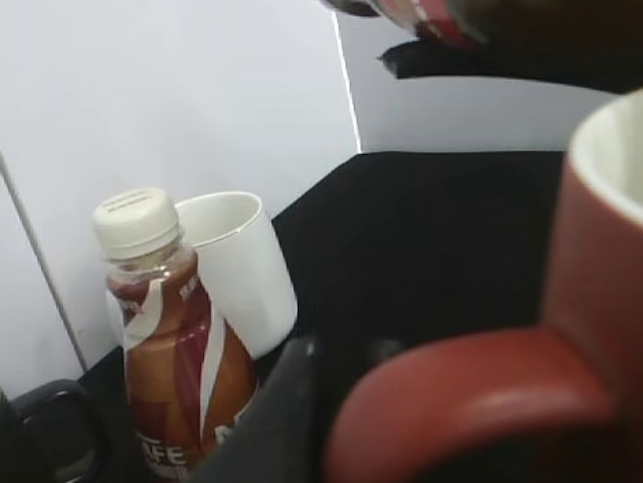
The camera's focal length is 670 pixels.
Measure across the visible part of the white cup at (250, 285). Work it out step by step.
True span ~ 11.4 cm
Edge pixels: (213, 194), (275, 347)
Apparent span = sqrt((275 - 213)**2 + (347 - 194)**2) = 165 px
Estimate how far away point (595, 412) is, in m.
0.070
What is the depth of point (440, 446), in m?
0.068
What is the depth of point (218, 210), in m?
0.459
